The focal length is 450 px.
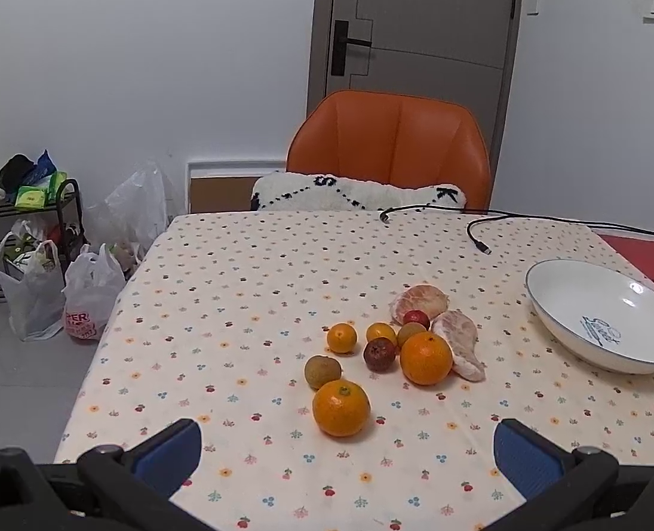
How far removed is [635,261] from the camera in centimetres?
63.4

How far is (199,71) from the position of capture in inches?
64.61

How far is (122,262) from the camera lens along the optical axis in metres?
1.600

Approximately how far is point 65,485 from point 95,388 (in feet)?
0.888

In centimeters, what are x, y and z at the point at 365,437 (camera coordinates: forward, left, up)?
(29.1, -2.6, -11.8)

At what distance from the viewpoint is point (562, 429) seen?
0.296m

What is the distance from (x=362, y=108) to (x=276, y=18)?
856 mm

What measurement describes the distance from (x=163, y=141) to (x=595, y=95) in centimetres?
165.7

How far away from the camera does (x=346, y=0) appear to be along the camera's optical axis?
61.81 inches

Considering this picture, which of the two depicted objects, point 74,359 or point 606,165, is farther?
point 74,359

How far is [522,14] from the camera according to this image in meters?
1.614

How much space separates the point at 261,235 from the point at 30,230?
1.490 metres

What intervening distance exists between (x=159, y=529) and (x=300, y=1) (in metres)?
1.872

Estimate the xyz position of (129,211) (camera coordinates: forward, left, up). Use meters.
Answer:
(1.575, 0.747, 0.220)

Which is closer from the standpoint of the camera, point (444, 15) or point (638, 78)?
point (638, 78)

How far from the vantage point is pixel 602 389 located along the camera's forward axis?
1.108 ft

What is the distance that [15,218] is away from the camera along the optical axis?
160.2cm

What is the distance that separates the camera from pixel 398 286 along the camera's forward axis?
0.487 meters

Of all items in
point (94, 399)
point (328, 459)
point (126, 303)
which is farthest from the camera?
point (126, 303)

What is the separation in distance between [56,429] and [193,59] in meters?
1.451

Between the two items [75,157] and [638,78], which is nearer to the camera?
[638,78]

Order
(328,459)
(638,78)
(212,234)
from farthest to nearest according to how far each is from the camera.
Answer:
(638,78)
(212,234)
(328,459)

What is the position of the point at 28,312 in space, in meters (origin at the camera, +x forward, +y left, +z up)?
(1.458, 1.174, -0.145)
